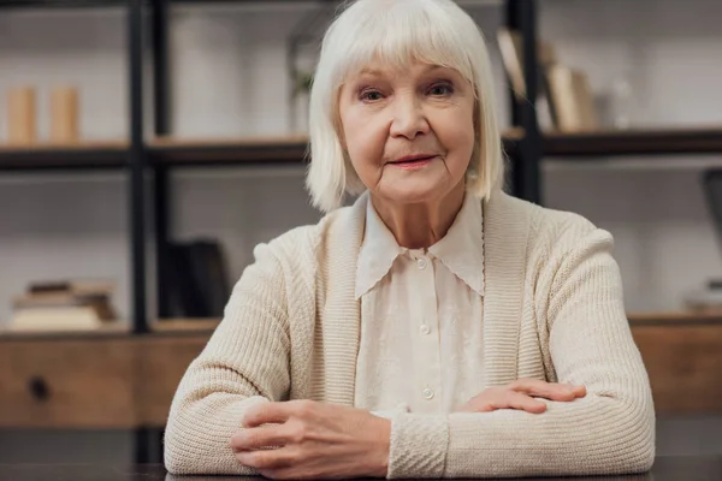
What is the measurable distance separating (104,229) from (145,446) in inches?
39.8

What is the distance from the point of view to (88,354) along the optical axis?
2.88 m

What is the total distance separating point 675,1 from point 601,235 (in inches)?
77.5

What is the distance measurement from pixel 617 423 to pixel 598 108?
6.96 feet

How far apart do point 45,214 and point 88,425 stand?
798 mm

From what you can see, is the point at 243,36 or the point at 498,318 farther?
the point at 243,36

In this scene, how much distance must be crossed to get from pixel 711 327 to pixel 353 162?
1694 mm

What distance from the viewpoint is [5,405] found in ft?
9.50

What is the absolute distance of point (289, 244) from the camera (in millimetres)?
1585

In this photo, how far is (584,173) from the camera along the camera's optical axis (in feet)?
10.6

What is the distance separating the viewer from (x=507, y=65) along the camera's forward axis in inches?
117

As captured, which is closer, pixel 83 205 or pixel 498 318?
pixel 498 318

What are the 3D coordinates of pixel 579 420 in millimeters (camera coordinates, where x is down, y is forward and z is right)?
(210, 1211, 255)

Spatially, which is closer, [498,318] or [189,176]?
[498,318]

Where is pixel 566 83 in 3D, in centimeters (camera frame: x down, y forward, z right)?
(-45, 294, 58)

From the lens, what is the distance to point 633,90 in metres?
3.21

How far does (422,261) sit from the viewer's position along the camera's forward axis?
1.55 m

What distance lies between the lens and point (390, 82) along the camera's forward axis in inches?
55.7

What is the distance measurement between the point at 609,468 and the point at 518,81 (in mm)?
1902

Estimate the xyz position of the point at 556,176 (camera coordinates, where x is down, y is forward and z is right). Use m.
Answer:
(-0.20, 3.25, 0.61)

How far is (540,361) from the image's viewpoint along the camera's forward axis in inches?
58.3
